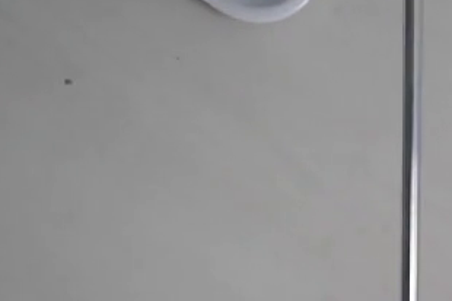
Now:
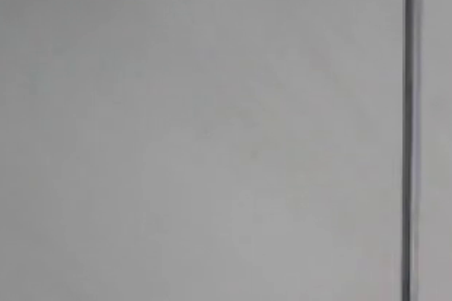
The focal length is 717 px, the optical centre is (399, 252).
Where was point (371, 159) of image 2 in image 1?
[319, 204]
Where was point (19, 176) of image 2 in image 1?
[67, 262]
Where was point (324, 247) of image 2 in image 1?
[296, 273]
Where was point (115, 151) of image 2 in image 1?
[136, 231]
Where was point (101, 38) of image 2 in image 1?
[119, 155]
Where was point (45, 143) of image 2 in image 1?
[85, 235]
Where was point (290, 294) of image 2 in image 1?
out of view
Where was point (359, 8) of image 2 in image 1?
[294, 105]
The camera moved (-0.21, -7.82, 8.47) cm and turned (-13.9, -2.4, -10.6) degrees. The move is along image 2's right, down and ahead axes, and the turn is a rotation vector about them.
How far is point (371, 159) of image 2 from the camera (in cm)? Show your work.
In image 1: (319, 204)
Lens distortion: small
Corrected for the turn = (319, 204) rotated by (13.9, 2.4, 10.6) degrees = (373, 12)
Parallax in y = 12 - 159 = -147 px
Pixels from centre = 12 - 252 = -240 px
Depth = (focal length * move down - pixels from centre * move ahead) / parallax = (717 * (-7.82) - (-240) * 8.47) / (-147) = (-5606.94 - (-2032.8)) / (-147) = -3574.14 / (-147) = 24.3 cm
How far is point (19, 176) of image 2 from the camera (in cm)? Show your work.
In image 1: (67, 262)
Lens distortion: small
Corrected for the turn = (67, 262) rotated by (13.9, 2.4, 10.6) degrees = (112, 27)
Parallax in y = 27 - 176 = -149 px
Pixels from centre = 27 - 252 = -225 px
Depth = (focal length * move down - pixels from centre * move ahead) / parallax = (717 * (-7.82) - (-225) * 8.47) / (-149) = (-5606.94 - (-1905.75)) / (-149) = -3701.19 / (-149) = 24.8 cm
